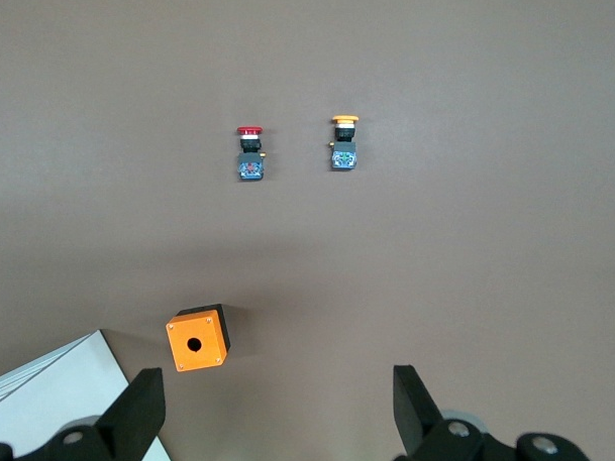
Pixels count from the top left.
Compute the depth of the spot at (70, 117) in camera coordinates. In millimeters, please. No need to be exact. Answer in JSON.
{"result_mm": 599}
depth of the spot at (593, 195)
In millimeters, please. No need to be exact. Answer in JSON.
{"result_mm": 608}
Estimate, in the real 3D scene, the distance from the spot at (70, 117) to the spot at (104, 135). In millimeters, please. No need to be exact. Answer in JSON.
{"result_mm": 59}
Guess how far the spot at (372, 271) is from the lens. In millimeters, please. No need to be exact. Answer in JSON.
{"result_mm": 630}
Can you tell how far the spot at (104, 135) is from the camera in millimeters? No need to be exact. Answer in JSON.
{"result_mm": 603}
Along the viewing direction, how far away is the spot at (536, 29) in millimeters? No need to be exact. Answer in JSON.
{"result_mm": 574}
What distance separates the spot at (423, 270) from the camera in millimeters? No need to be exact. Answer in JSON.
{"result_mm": 629}
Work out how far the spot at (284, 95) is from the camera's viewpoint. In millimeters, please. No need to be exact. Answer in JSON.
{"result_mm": 592}
